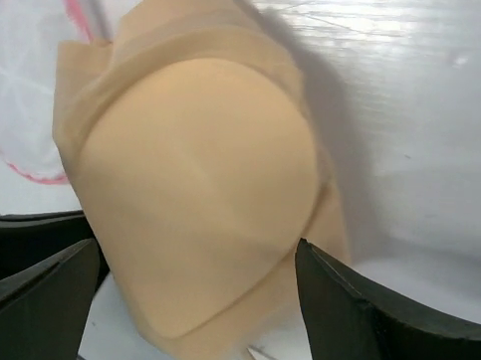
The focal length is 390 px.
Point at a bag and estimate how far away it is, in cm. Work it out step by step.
Pixel: (197, 167)
Edges: (131, 11), (275, 322)
Size in pixels = √((275 − 131)² + (322 − 11)²) = 343 px
Real size ≈ 16.1 cm
Depth = focal length × real size / size in pixels = 390 × 16.1 / 343 = 18.3 cm
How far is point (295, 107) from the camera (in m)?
0.144
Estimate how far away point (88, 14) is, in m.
0.248
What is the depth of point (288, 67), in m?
0.146
